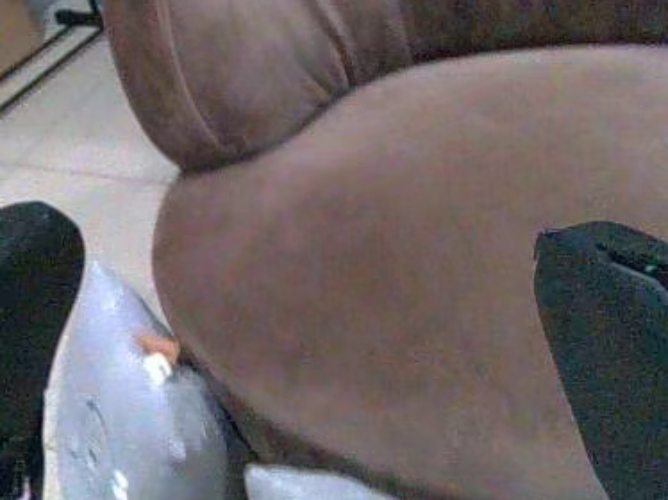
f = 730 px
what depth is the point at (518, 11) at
The point at (518, 11) sits about 31.2 in away.
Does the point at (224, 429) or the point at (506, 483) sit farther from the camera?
Farther: the point at (224, 429)
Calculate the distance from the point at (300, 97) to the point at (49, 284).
~28.0 in
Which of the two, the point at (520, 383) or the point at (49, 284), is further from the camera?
Looks like the point at (520, 383).
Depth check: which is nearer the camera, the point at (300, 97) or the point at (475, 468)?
The point at (475, 468) is the nearer one.
